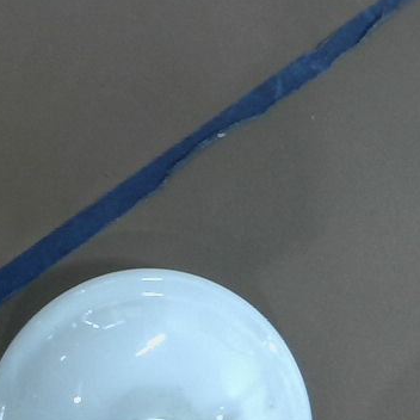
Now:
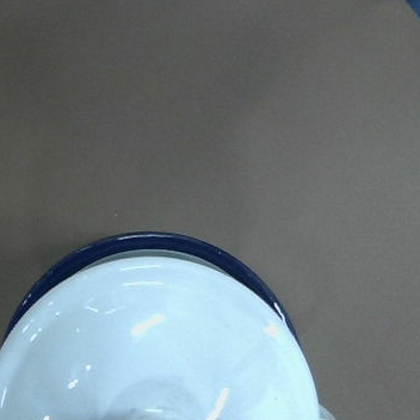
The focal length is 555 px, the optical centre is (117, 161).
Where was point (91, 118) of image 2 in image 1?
out of view
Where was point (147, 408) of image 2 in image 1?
out of view
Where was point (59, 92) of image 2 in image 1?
[394, 303]
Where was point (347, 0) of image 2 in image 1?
out of view
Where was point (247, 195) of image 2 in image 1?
out of view
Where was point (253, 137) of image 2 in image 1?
out of view
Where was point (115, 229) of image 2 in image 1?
out of view
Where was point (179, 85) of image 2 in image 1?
out of view
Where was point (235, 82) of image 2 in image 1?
out of view
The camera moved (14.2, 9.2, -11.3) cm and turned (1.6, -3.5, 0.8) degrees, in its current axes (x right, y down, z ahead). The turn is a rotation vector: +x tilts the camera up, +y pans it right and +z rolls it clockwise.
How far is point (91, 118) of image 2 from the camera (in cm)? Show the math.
Same point in image 1: out of view, so can't triangulate
Estimated depth ≈ 30.0 cm
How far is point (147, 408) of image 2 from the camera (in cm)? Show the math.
Same point in image 1: out of view, so can't triangulate
Estimated depth ≈ 16.7 cm
